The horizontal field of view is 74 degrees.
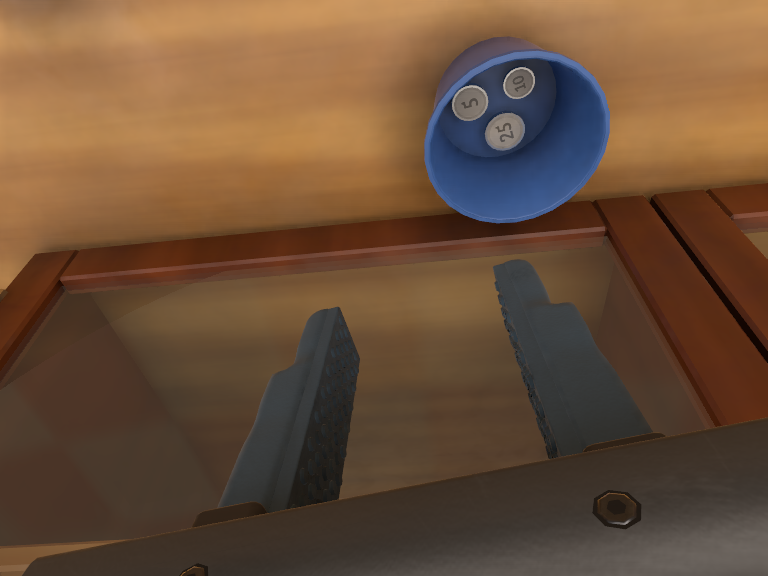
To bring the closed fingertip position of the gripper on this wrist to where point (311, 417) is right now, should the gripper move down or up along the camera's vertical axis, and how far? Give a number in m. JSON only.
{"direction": "down", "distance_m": 0.019}

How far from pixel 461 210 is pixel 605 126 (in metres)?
0.083

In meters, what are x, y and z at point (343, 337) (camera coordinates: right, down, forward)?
(-0.012, 0.014, 0.145)

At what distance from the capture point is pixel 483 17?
0.911ft

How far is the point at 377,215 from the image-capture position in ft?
1.186

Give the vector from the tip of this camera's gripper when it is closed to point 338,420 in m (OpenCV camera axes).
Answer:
(-0.022, 0.024, -0.030)

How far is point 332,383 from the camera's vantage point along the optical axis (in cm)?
12.7

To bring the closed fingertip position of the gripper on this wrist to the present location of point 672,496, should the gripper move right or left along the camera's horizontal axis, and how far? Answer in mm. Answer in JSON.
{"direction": "right", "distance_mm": 18}

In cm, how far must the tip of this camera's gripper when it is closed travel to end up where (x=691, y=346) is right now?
16.6

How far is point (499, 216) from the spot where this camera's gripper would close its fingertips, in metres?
0.159

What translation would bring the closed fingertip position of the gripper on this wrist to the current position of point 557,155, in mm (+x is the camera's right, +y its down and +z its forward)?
(90, -85, 147)

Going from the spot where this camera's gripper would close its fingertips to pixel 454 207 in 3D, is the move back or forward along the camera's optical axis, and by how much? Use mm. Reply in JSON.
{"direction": "forward", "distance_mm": 135}

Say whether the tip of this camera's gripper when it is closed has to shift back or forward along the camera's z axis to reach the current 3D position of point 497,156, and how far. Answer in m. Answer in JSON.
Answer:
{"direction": "forward", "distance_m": 0.178}

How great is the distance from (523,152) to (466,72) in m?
0.098

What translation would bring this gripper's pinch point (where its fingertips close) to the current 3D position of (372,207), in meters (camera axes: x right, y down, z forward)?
(-0.020, -0.064, 0.205)

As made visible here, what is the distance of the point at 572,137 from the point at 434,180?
0.278 feet

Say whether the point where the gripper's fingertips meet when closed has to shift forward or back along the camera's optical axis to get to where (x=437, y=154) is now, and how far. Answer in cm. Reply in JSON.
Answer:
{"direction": "forward", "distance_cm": 13.8}

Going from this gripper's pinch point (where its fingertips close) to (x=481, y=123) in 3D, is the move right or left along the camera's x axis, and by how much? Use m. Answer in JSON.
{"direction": "right", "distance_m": 0.049}

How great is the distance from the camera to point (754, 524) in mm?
48

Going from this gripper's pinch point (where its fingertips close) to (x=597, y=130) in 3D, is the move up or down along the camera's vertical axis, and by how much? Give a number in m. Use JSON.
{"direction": "up", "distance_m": 0.089}
